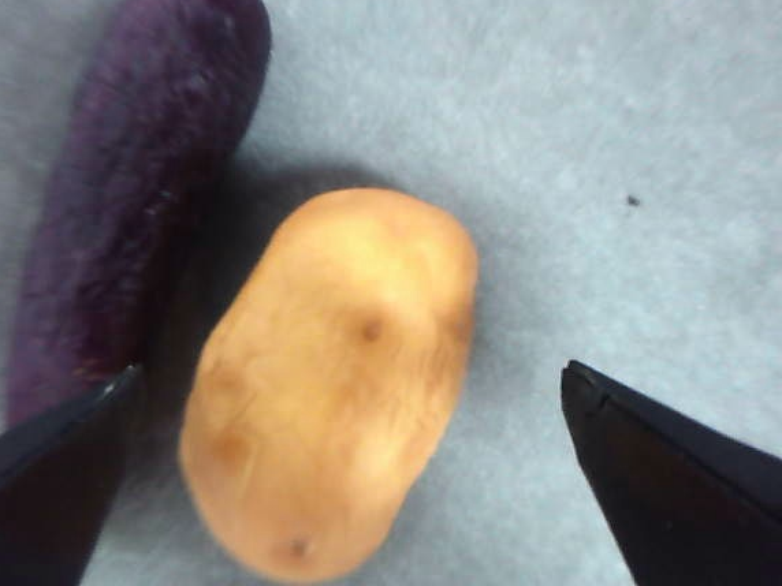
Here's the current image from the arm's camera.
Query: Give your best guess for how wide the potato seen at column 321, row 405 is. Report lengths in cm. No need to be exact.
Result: 6
